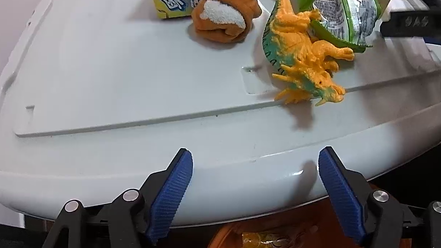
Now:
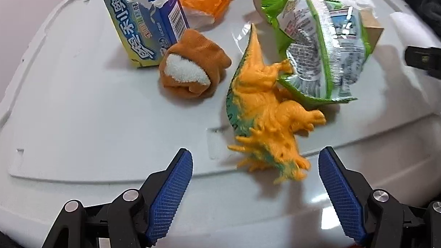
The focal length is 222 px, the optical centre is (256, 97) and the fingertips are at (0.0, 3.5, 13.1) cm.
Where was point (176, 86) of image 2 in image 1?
[212, 29]
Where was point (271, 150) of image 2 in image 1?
[311, 78]
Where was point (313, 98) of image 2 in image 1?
[340, 40]
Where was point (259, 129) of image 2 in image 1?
[300, 60]
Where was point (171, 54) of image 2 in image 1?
[209, 0]
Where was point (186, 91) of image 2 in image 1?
[222, 34]
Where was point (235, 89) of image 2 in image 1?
[273, 29]
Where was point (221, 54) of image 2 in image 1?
[255, 3]
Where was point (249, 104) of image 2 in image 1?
[288, 40]
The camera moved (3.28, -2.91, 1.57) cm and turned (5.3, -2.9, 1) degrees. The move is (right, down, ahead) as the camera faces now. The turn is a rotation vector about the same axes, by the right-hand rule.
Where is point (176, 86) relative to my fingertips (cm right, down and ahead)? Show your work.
Same point in image 1: (212, 29)
Lens distortion: small
With the camera's turn undone = (212, 29) rotated by (-5.3, 2.9, -1) degrees = (223, 52)
Disparity in x = 223 − 176 = 47 px
Pixels from centre = 223 − 256 = -33 px
Depth = (focal length × move right − pixels from centre × move ahead) ÷ disparity = (222 × 3.28 − (-33) × 1.57) ÷ 47 = (728.16 − (-51.81)) ÷ 47 = 779.97 ÷ 47 = 16.6 cm
Right of the camera ≈ -6.3 cm
Down from the camera ≈ -0.9 cm
Offset = (right, down, depth) − fingertips = (-6.3, -0.9, 16.6) − (0.0, 3.5, 13.1) = (-6.3, -4.4, 3.5) cm
Between the fingers? no
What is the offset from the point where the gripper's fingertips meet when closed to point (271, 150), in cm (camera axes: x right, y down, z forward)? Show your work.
Same point in image 1: (311, 78)
Lens distortion: small
With the camera's turn undone = (311, 78) rotated by (-5.3, 2.9, -1) degrees = (323, 97)
Disparity in y = 97 − 150 = -53 px
Pixels from centre = 97 − 97 = 0 px
Depth = (focal length × move down − pixels from centre × move ahead) ÷ disparity = (222 × (-2.91) − 0 × 1.57) ÷ (-53) = (-646.02 − 0) ÷ (-53) = -646.02 ÷ (-53) = 12.2 cm
Right of the camera = (x − centre x) × depth ÷ focal length = (271 − 256) × 12.2 ÷ 222 = 0.8 cm
Down from the camera = (y − centre y) × depth ÷ focal length = (150 − 97) × 12.2 ÷ 222 = 2.9 cm
Offset = (right, down, depth) − fingertips = (0.8, 2.9, 12.2) − (0.0, 3.5, 13.1) = (0.8, -0.6, -0.9) cm
Between the fingers? yes
